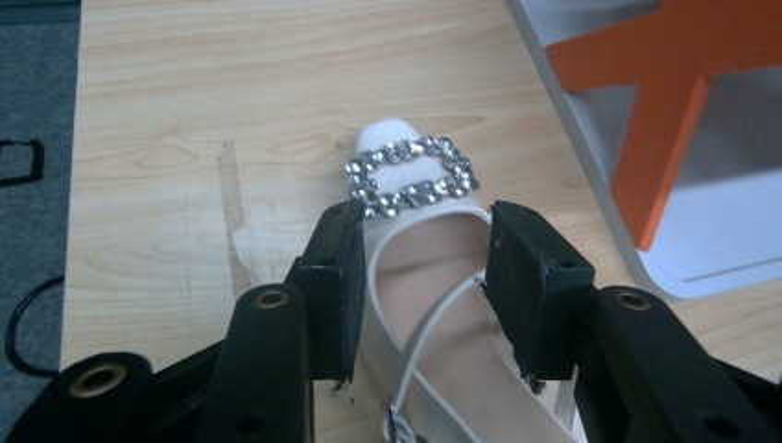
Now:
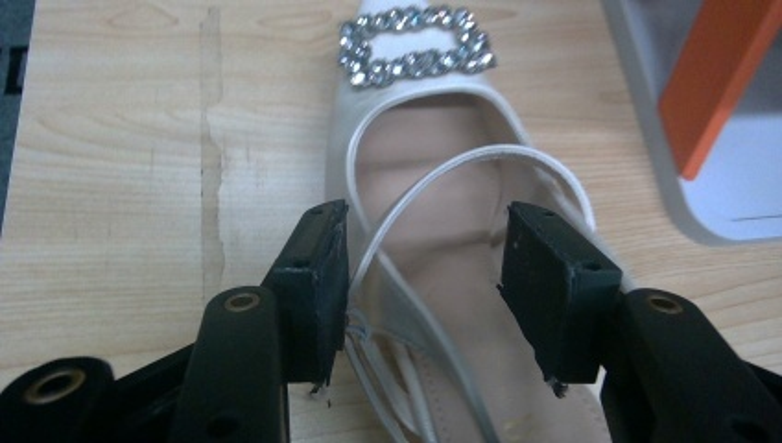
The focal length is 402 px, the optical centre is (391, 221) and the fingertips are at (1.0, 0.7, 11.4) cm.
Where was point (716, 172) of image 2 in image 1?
[666, 242]
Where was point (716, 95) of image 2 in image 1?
[658, 175]
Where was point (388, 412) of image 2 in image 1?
out of view
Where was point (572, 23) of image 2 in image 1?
[531, 121]
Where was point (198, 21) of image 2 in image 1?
[216, 155]
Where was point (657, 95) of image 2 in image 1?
[609, 179]
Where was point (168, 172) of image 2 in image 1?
[204, 295]
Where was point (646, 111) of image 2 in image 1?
[602, 193]
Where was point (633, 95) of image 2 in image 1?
[589, 179]
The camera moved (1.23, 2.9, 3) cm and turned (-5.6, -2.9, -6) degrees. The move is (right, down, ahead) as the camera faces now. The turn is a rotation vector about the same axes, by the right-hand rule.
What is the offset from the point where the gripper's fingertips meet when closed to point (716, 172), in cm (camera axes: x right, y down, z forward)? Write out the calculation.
In image 1: (666, 242)
Lens distortion: small
Corrected for the turn = (666, 242) rotated by (5.6, 2.9, 6) degrees = (694, 233)
Disparity in y = 233 − 172 = 61 px
Pixels from centre = 233 − 221 = 12 px
Depth = (focal length × move down − pixels from centre × move ahead) ÷ disparity = (402 × 2.9 − 12 × 3) ÷ 61 = (1165.8 − 36) ÷ 61 = 1129.8 ÷ 61 = 18.5 cm
Right of the camera ≈ 15.2 cm
Down from the camera ≈ -2.3 cm
Offset = (right, down, depth) − fingertips = (15.2, -2.3, 18.5) − (1.0, 0.7, 11.4) = (14.2, -3.0, 7.1) cm
Would the fingertips close on that exact spot? no
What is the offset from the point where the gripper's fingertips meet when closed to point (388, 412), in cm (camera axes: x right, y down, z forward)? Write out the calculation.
In image 1: out of view, so can't triangulate
Estimated depth ≈ 13.8 cm
Right of the camera = (x − centre x) × depth ÷ focal length = (388 − 391) × 13.8 ÷ 402 = -0.1 cm
Down from the camera = (y − centre y) × depth ÷ focal length = (412 − 221) × 13.8 ÷ 402 = 6.6 cm
Offset = (right, down, depth) − fingertips = (-0.1, 6.6, 13.8) − (1.0, 0.7, 11.4) = (-1.1, 5.9, 2.4) cm
Would the fingertips close on that exact spot? no
